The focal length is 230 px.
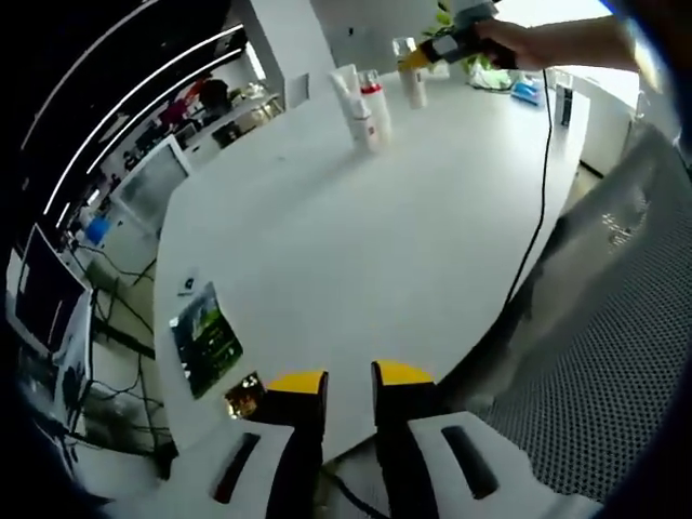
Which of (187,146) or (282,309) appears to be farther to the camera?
(187,146)

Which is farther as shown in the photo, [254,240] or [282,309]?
[254,240]

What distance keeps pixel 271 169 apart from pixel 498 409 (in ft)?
1.987

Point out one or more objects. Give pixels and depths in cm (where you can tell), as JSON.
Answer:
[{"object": "clear-capped bottle", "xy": [414, 79]}, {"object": "red band", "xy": [371, 89]}, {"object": "white tube", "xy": [344, 92], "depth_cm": 33.5}, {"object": "dark green card", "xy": [205, 338], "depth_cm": 26.3}, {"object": "small dark square tag", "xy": [244, 393], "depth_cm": 20.7}]

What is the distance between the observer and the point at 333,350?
216 millimetres

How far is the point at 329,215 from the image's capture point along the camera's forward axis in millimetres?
338

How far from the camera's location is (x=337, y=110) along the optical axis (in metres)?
0.682

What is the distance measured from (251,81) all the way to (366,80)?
5.791 m

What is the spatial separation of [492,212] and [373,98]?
11.70 inches

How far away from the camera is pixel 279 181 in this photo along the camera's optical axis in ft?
1.496

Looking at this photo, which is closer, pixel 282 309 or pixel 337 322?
pixel 337 322

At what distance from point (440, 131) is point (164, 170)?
1.170m

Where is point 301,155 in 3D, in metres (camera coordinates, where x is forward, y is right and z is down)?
(0.508, -0.119, -0.252)

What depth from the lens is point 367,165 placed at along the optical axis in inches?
15.57

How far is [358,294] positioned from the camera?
0.810 feet

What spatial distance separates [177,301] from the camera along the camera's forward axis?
33.1 centimetres

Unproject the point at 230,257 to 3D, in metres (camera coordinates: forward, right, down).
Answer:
(0.349, -0.200, -0.002)

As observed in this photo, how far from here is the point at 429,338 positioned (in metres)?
0.197
